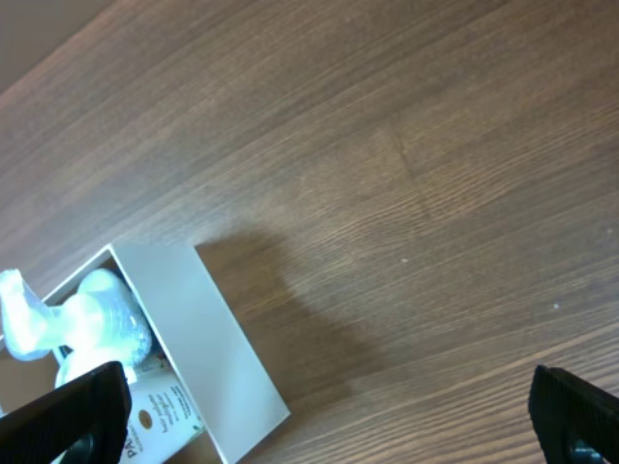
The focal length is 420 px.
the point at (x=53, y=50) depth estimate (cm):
50.5
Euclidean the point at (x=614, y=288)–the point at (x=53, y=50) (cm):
61.7
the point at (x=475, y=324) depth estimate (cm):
32.3
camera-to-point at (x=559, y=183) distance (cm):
30.7
